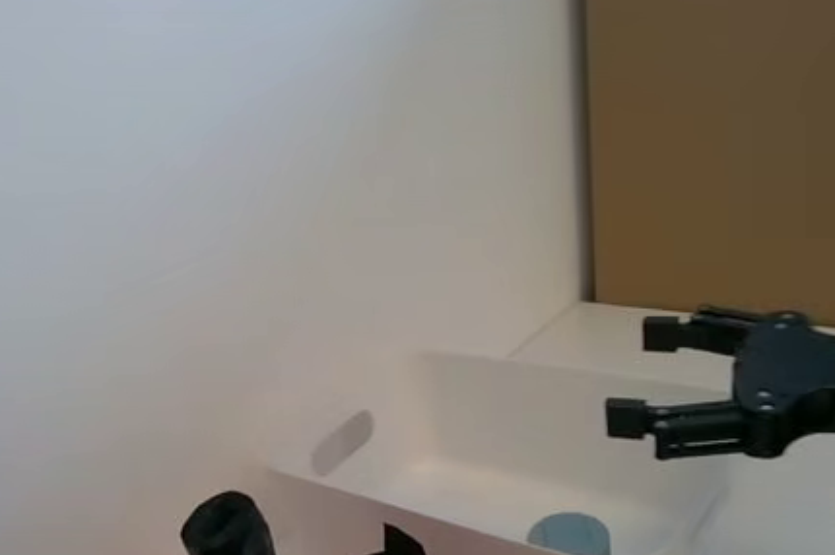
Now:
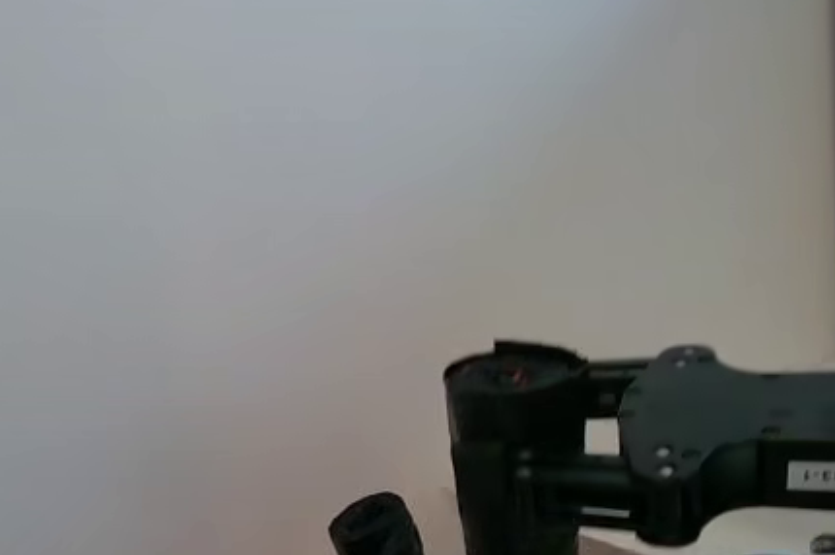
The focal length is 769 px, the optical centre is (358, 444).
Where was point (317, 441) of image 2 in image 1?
[133, 430]
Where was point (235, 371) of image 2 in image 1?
[42, 365]
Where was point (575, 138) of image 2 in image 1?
[364, 108]
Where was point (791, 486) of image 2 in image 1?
moved
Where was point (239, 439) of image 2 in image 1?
[51, 437]
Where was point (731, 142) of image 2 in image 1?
[494, 113]
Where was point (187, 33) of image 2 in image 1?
out of view
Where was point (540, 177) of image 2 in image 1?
[334, 147]
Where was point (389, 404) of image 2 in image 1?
[202, 385]
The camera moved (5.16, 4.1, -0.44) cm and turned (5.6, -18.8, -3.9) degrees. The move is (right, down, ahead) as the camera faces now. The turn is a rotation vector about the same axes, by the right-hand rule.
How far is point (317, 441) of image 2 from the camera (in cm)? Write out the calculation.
In image 1: (133, 430)
Lens distortion: small
Without the rotation = (133, 430) rotated by (-5.6, 18.8, 3.9) degrees = (390, 499)
Disparity in x = 390 − 317 = 73 px
Pixels from centre = 390 − 358 = 32 px
Depth = (focal length × move right − pixels from centre × move ahead) / disparity = (769 × 5.16 − 32 × (-0.44)) / 73 = (3968.04 − (-14.08)) / 73 = 3982.12 / 73 = 54.5 cm
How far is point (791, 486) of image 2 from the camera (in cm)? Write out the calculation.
In image 1: it moved, so can't triangulate
Depth by eye ≈ 21.6 cm
